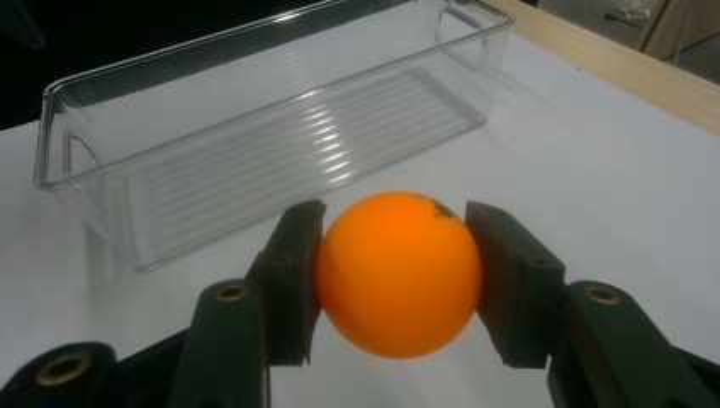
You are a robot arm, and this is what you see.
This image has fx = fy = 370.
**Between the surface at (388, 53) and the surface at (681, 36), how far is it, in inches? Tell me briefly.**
The Euclidean distance from the surface at (681, 36) to the surface at (388, 53) measures 68.9 in.

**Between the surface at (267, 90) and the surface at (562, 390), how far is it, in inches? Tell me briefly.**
The Euclidean distance from the surface at (562, 390) to the surface at (267, 90) measures 10.4 in.

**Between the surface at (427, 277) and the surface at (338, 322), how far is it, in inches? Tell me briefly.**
The Euclidean distance from the surface at (338, 322) to the surface at (427, 277) measures 0.8 in.

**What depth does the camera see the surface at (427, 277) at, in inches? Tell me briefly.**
The depth of the surface at (427, 277) is 3.0 in.

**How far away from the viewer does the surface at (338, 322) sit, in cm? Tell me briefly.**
The surface at (338, 322) sits 8.0 cm from the camera.

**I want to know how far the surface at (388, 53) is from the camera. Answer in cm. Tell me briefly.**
Looking through the camera, the surface at (388, 53) is about 31.1 cm away.

